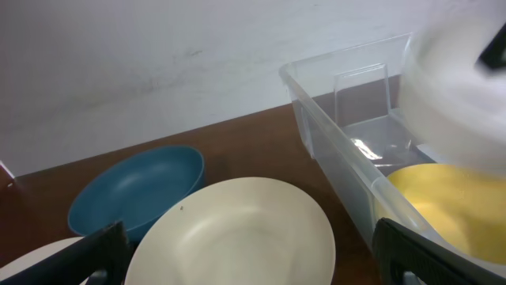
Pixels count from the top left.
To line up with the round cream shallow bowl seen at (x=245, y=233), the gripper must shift left.
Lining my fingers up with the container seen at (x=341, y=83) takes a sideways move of fifteen centimetres to the right.
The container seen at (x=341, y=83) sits forty-four centimetres from the camera.
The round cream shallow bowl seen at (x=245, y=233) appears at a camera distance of thirty-one centimetres.
